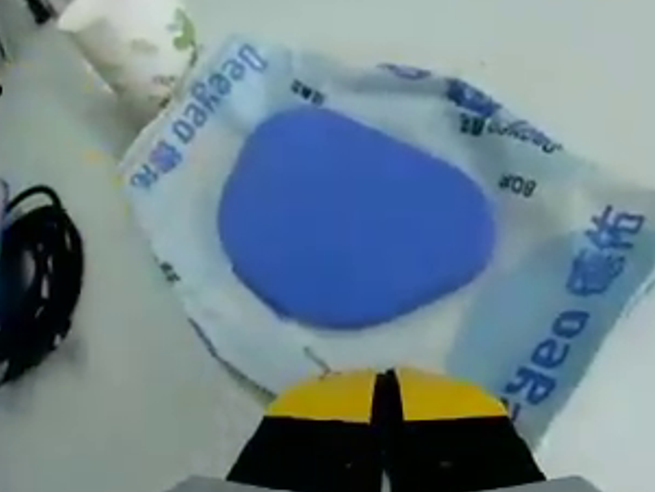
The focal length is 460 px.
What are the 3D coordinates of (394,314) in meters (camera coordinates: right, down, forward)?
(0.019, 0.020, 0.133)

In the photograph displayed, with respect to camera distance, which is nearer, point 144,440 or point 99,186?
point 144,440

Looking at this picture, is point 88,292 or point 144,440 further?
point 88,292

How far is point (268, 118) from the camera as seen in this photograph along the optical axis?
19.3cm

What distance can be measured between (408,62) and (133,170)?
0.467 ft

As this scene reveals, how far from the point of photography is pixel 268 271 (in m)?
0.151

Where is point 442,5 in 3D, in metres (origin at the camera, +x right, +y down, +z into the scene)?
(0.061, -0.128, 0.216)

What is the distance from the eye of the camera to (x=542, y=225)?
12.6cm

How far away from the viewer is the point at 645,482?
0.089m

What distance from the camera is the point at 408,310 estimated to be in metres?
0.132

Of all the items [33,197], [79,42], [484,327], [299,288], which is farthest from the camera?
[33,197]

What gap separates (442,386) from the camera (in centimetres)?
9.7

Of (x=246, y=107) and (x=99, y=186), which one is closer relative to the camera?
(x=246, y=107)

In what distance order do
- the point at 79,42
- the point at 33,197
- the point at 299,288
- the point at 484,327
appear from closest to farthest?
the point at 484,327, the point at 299,288, the point at 79,42, the point at 33,197

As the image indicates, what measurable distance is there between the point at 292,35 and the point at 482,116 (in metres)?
0.142

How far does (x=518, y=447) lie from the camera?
0.071m

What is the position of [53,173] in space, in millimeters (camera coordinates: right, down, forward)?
(-184, -39, 266)

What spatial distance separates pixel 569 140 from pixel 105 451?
0.690ft

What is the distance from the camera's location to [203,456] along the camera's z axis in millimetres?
138

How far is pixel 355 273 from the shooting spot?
14.0 centimetres

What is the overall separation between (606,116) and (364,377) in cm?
13.2

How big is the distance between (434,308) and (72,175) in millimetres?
233
